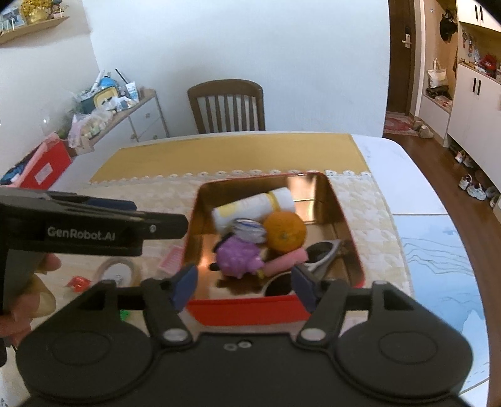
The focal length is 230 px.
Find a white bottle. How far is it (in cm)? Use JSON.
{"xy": [256, 207], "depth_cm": 29.3}
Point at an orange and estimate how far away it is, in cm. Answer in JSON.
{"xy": [286, 229], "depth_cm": 25.6}
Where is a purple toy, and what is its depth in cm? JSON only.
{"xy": [237, 257], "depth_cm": 24.7}
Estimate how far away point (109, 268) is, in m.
0.290
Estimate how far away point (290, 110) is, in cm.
114.4
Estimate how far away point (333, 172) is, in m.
0.406
